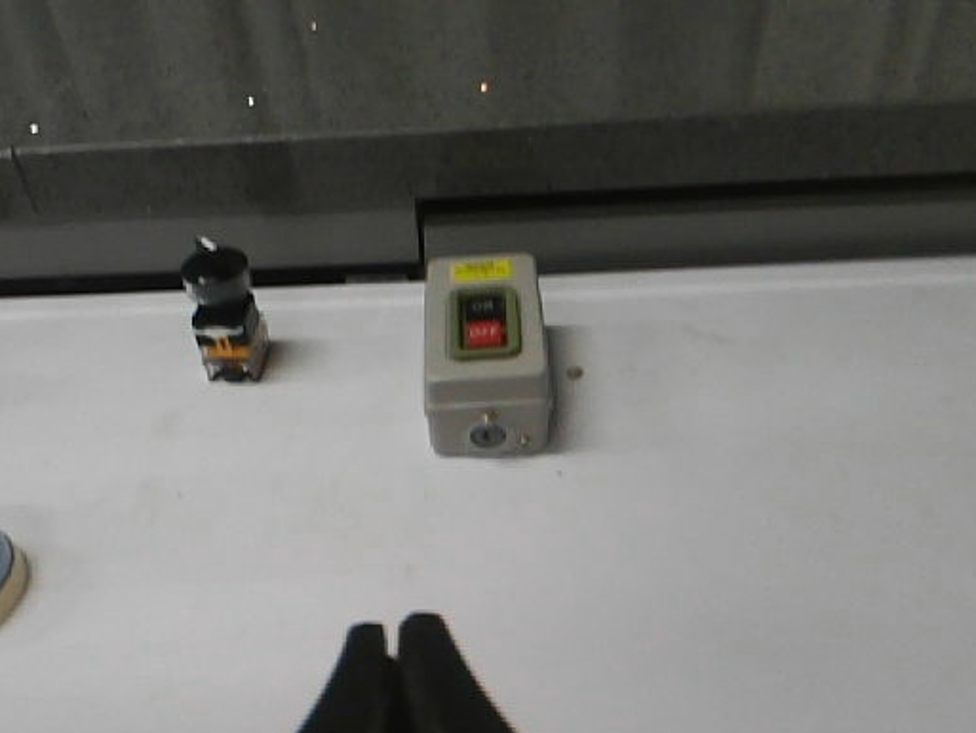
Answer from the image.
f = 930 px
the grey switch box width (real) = 5.7 cm
